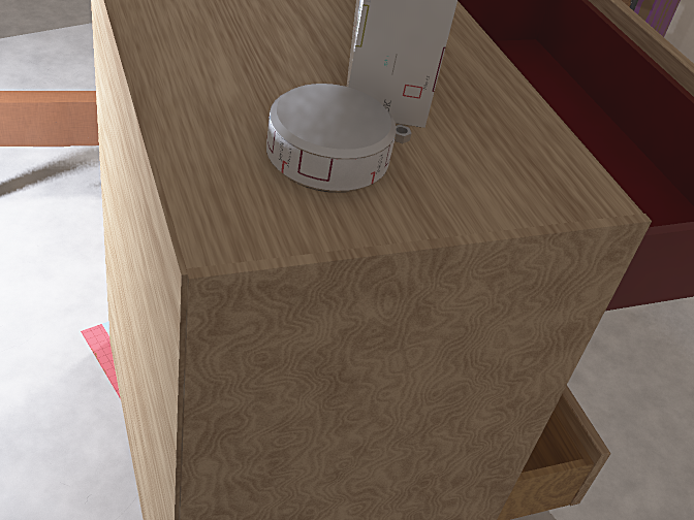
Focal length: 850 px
> Depth to the can at <329, 137>, please.
Estimated at 542 mm.
> Please tell me the depth of the surface at <690, 313> as seen from the camera.
It's roughly 2381 mm from the lens.
> Compute the norm of the vector from the surface at <690, 313> to the surface at <182, 97>.
Straight line: 2087 mm.
> From this vantage point, how far off is the surface at <95, 418>?
1047 mm, roughly.
> what is distance of the surface at <426, 342> to the camera
I'd estimate 598 mm.
> Judging by depth only, is the surface at <91, 309> nearer to the viewer than the surface at <182, 97>? Write 1 for yes and 0 for no.
0
> Compared with the surface at <668, 186>, is the surface at <75, 142> farther from the camera? Write 1 for yes and 0 for no.
1
